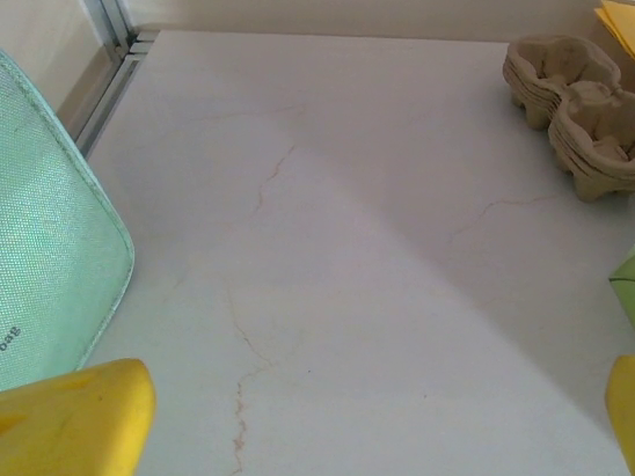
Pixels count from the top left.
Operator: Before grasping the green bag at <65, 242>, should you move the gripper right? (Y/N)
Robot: N
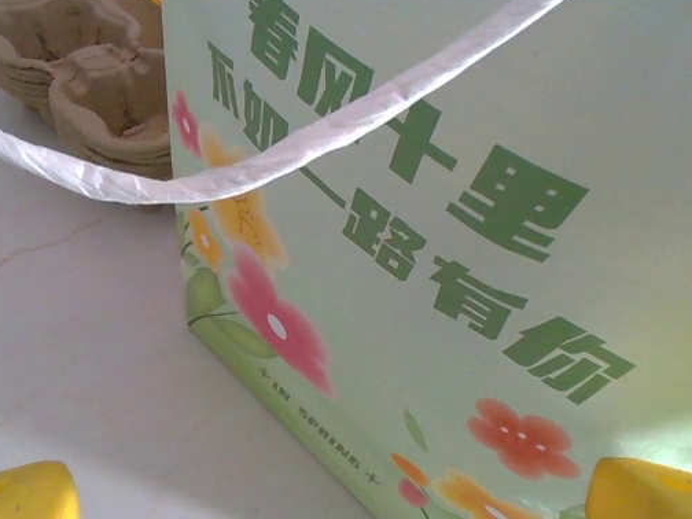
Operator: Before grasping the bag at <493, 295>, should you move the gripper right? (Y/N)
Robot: Y
